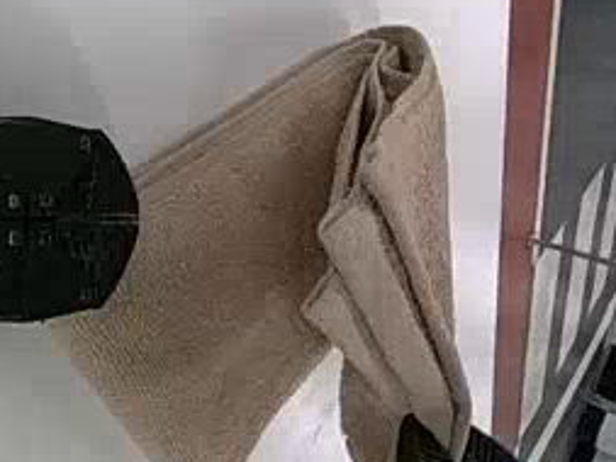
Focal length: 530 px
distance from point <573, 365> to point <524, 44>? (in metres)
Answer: Close to 4.95m.
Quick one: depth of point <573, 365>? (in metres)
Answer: It's 6.25m away.
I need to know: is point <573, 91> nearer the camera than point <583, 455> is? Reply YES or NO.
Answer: YES
